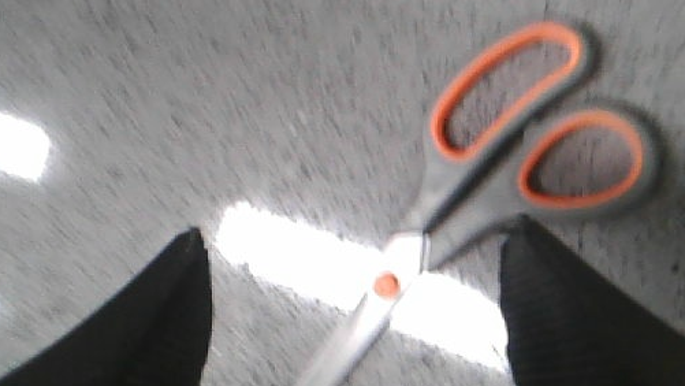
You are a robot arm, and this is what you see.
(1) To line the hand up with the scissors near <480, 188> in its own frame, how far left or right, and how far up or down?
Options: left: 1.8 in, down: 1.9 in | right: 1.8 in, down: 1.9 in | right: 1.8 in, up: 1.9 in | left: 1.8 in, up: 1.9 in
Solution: right: 1.8 in, down: 1.9 in
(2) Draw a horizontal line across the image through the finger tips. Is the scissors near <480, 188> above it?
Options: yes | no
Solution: yes
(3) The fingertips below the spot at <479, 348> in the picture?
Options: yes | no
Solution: no
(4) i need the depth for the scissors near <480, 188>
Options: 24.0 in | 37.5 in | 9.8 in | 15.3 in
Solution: 9.8 in
